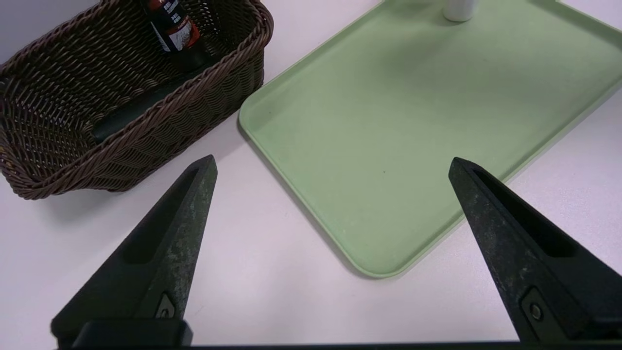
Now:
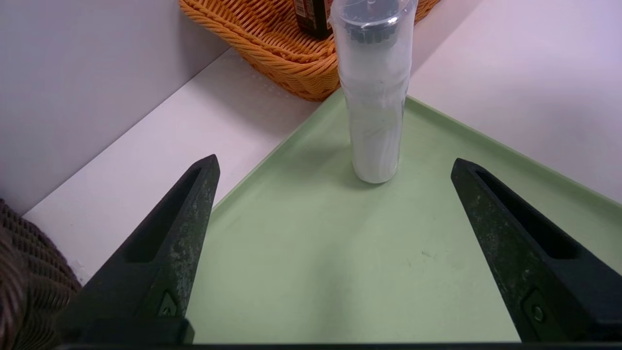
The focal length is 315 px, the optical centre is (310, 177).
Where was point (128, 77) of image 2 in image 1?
out of view
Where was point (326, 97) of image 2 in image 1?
out of view
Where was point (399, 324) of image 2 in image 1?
[463, 93]
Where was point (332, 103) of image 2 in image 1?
out of view
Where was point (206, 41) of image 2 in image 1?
out of view
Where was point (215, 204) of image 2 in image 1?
[344, 30]
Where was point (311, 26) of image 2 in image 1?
out of view
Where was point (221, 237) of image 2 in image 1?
[348, 47]
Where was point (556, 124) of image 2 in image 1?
out of view
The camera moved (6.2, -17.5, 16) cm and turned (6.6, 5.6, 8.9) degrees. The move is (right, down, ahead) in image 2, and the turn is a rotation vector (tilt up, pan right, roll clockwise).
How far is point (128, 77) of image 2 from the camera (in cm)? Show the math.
In image 1: out of view, so can't triangulate
Depth ≈ 31.8 cm
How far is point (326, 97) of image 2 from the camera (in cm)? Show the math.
In image 1: out of view, so can't triangulate
Depth ≈ 31.6 cm
